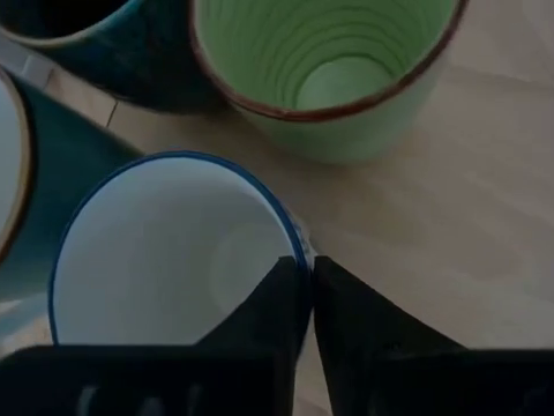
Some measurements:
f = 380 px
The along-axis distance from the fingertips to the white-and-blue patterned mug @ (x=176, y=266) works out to 5.1 centimeters.
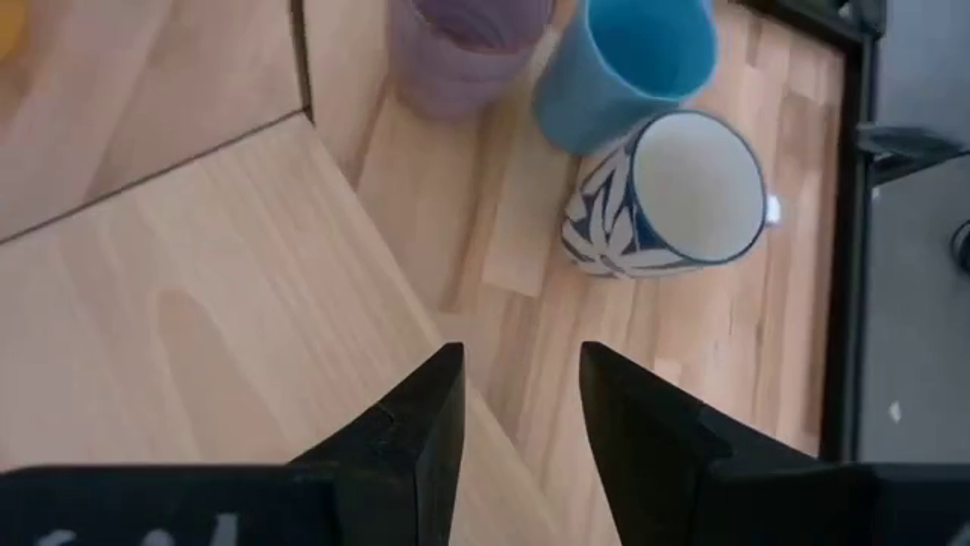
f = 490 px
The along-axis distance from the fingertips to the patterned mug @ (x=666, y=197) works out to 16.2 centimeters.
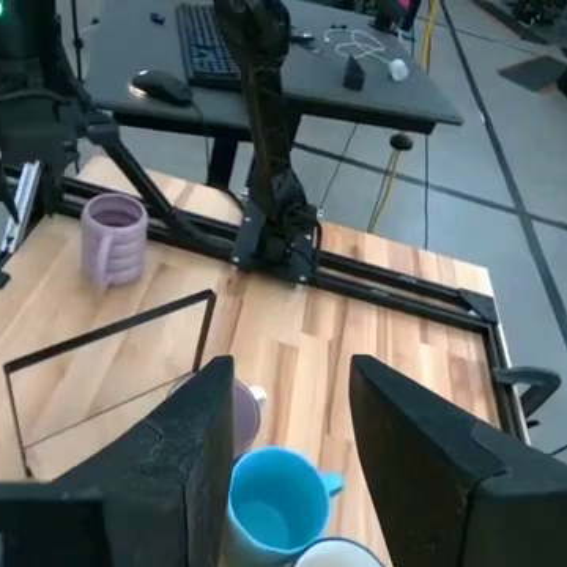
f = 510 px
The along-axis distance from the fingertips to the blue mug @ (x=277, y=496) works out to 27.2 centimeters.
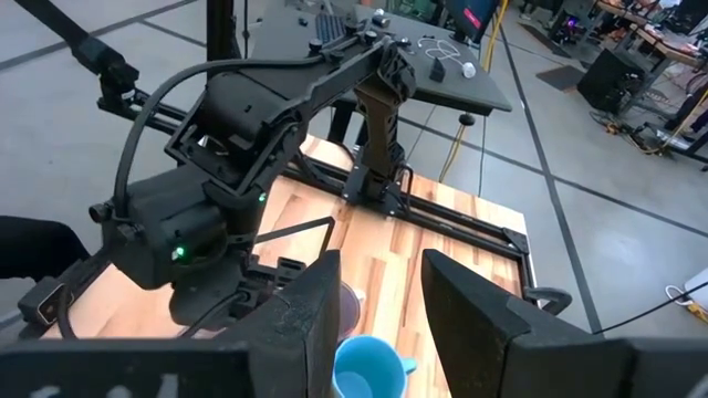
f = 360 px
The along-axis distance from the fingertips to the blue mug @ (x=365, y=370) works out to 24.8 centimeters.
